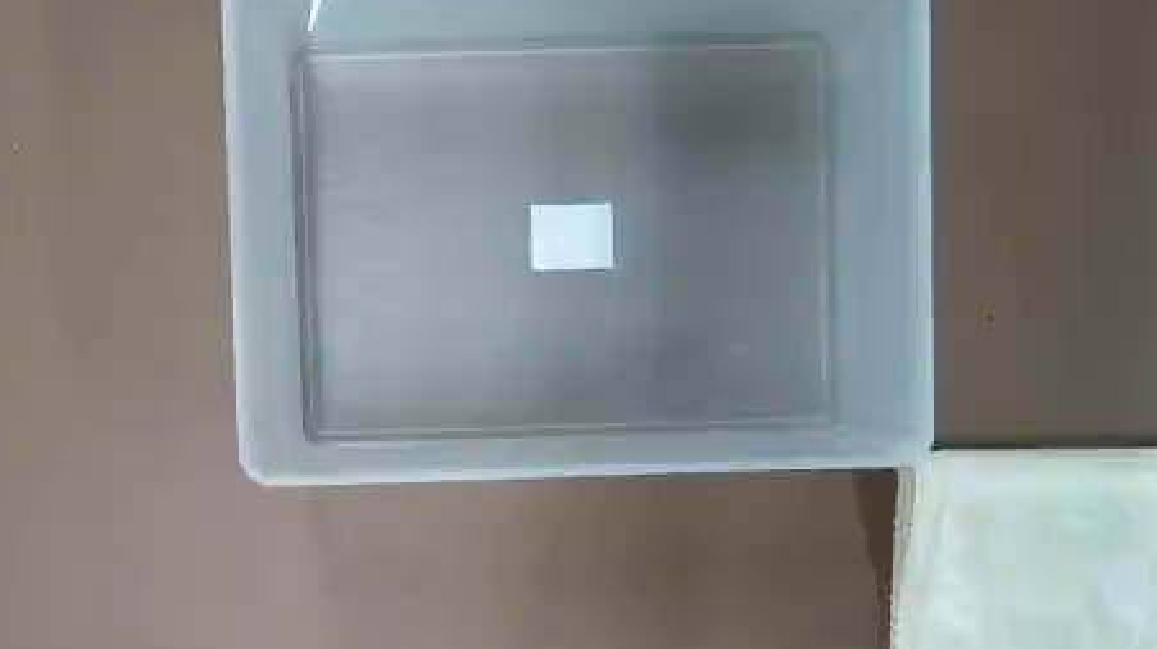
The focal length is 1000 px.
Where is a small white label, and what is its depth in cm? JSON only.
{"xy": [570, 239], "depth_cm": 55.9}
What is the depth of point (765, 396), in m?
0.56
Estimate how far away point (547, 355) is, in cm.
56.3
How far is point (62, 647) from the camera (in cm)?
56.8
